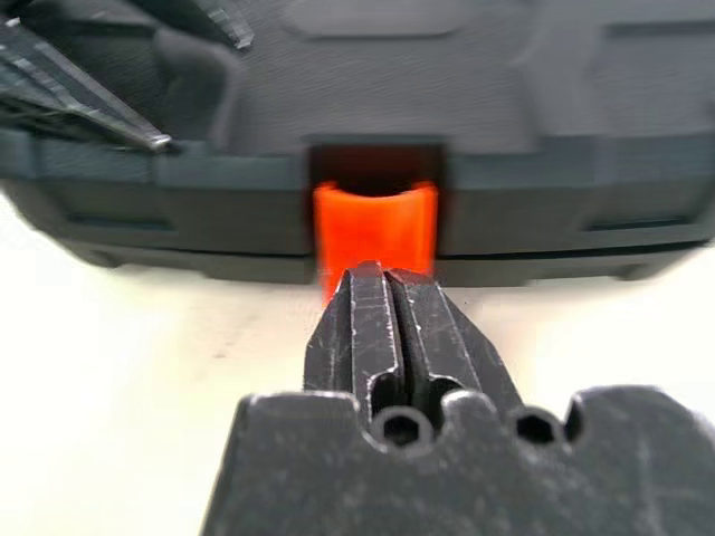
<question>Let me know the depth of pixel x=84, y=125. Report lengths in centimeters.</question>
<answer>10.7 cm.</answer>
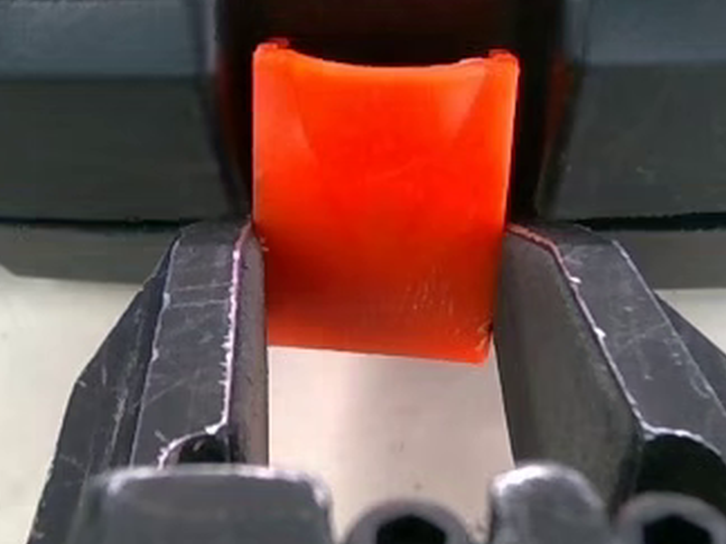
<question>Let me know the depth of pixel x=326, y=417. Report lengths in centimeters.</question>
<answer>12.8 cm.</answer>
